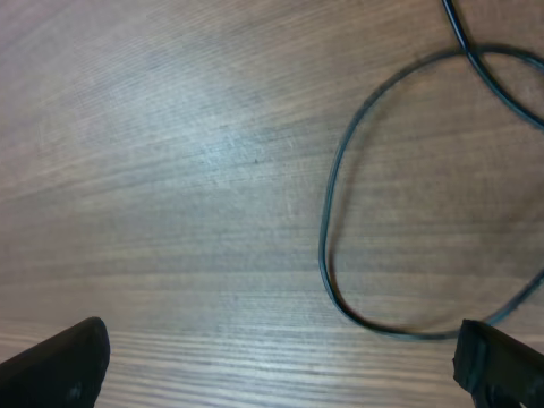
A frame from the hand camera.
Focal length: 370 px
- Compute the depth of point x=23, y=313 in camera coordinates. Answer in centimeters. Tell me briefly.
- 36.8 cm.
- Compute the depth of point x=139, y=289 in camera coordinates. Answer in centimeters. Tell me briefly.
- 27.9 cm.
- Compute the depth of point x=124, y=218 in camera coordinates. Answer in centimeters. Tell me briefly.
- 27.1 cm.
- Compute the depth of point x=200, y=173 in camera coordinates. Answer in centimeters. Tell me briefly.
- 23.0 cm.
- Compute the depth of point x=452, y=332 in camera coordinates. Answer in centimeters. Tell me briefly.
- 17.7 cm.
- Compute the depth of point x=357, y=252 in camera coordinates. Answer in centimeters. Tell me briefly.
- 19.2 cm.
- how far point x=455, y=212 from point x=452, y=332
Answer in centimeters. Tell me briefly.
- Approximately 6.1 cm.
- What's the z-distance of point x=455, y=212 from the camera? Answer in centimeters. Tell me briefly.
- Around 16.6 cm.
